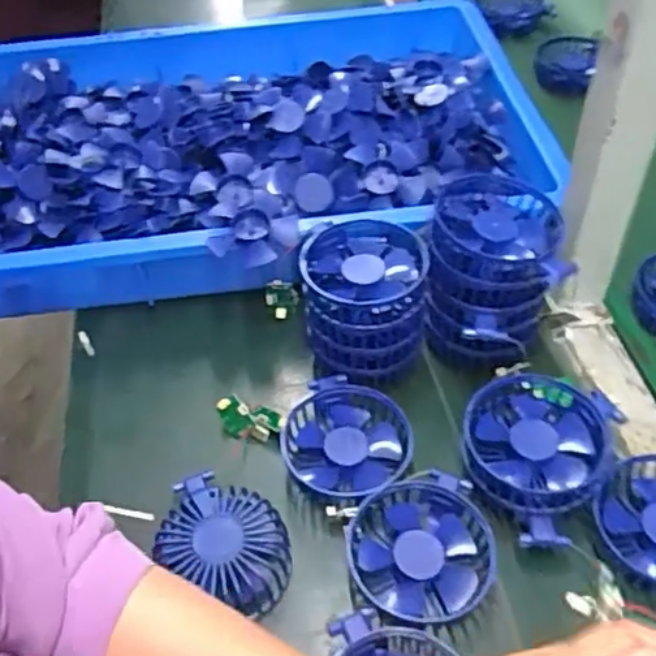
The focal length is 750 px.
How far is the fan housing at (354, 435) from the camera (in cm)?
53.3
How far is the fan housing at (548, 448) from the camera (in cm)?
50.1
